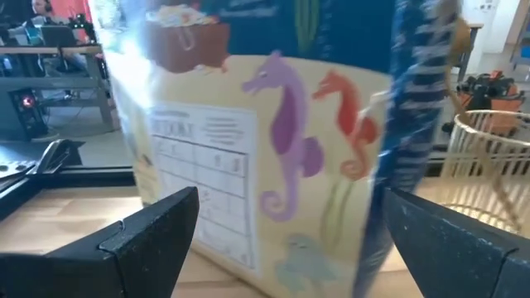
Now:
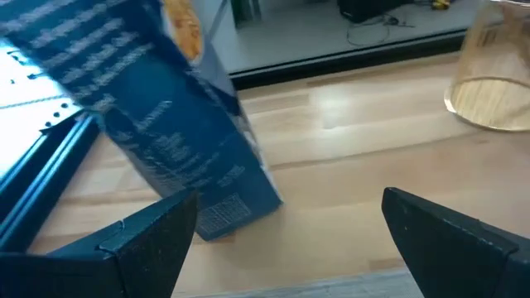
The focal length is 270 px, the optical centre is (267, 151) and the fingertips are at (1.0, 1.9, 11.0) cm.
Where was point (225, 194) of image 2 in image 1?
out of view
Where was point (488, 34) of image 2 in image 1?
[462, 166]
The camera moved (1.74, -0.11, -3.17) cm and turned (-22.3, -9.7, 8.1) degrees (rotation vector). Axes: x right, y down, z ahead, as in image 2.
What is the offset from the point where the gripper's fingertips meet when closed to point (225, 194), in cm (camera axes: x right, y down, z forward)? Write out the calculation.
In image 1: out of view, so can't triangulate
Depth: about 16.9 cm
Right of the camera = (x - centre x) * depth / focal length = (225 - 267) * 16.9 / 270 = -2.6 cm
Down from the camera = (y - centre y) * depth / focal length = (194 - 151) * 16.9 / 270 = 2.7 cm
From the fingertips = (right, down, depth) - fingertips = (-2.6, 2.7, 16.9) - (1.0, 1.9, 11.0) = (-3.6, 0.8, 5.9) cm
Between the fingers? no
